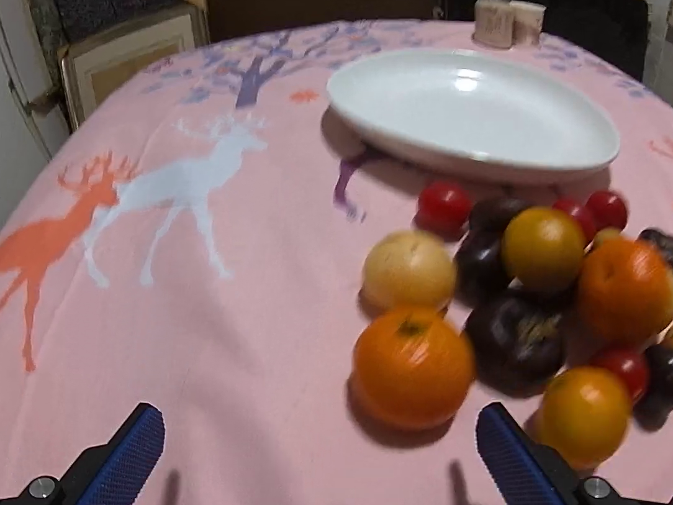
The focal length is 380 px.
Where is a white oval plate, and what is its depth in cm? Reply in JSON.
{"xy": [471, 114], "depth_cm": 29.5}
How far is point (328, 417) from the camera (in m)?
0.148
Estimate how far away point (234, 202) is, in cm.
24.6
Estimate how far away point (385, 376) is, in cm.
12.6
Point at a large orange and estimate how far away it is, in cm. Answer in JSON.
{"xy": [412, 364], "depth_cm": 12.3}
